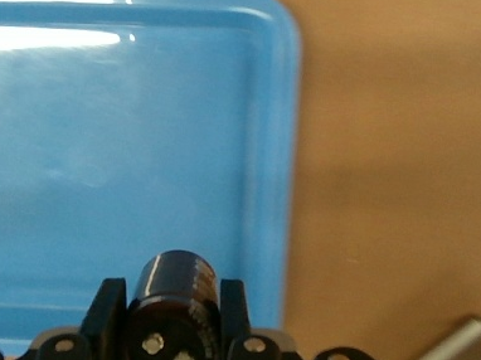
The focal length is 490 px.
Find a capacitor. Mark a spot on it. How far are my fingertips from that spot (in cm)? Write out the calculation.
Where the fingertips would meet: pixel (171, 324), depth ≈ 16.4 cm
Capacitor: pixel (173, 316), depth ≈ 12.8 cm
Ahead = object depth - fingertip depth = 12.8 - 16.4 = -3.6 cm
Right of the fingertips ≈ 0.3 cm
Down from the fingertips ≈ -1.6 cm
Straight-line distance = sqrt(ahead^2 + right^2 + down^2) = sqrt((-3.6)^2 + 0.3^2 + (-1.6)^2) = 4.0 cm
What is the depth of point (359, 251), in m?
0.368
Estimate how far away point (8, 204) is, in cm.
36.4
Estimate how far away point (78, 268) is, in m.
0.373
